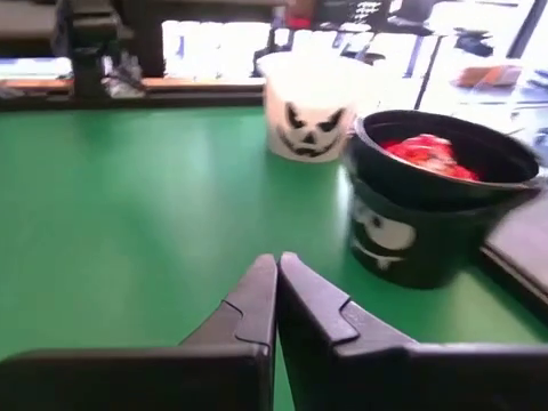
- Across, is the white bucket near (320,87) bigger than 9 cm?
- yes
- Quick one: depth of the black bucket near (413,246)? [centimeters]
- Estimated at 29.2 cm.
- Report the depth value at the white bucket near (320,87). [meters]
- It's roughly 0.442 m from the lens.
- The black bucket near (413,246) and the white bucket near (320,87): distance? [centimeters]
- Somewhere around 23.3 cm.
